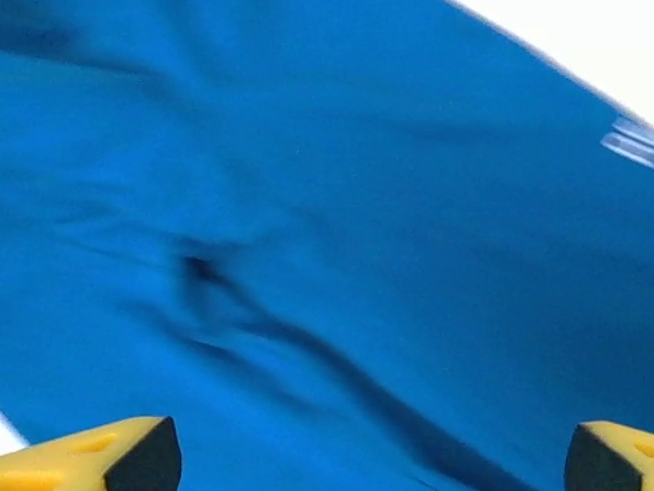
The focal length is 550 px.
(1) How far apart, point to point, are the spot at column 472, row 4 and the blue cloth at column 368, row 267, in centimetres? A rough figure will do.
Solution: 11 cm.
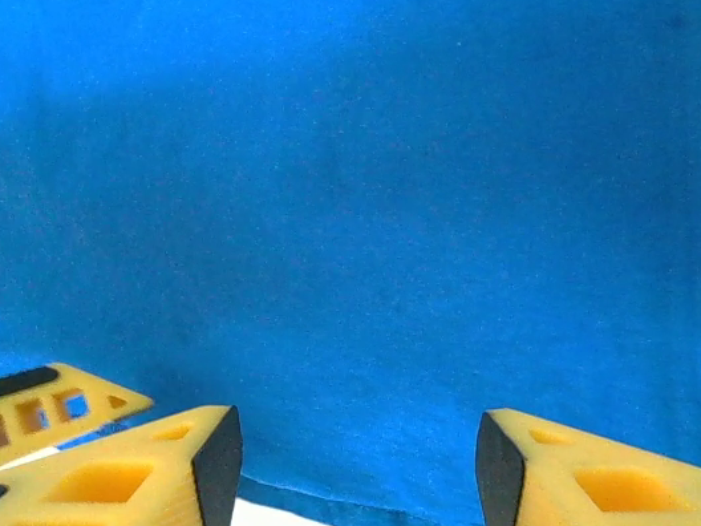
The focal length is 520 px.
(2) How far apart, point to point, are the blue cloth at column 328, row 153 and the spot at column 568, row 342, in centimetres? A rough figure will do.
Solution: 10 cm.
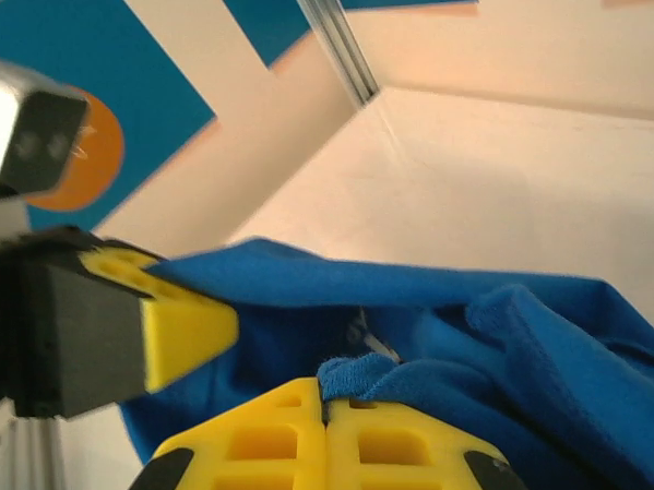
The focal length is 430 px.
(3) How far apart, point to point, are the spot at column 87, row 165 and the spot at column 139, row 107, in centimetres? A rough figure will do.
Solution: 10 cm.
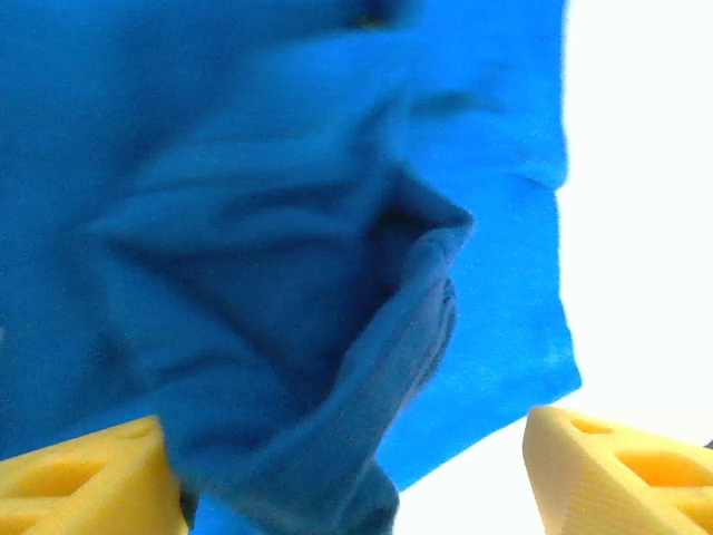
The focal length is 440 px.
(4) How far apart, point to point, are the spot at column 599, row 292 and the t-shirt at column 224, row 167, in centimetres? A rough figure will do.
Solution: 20 cm.
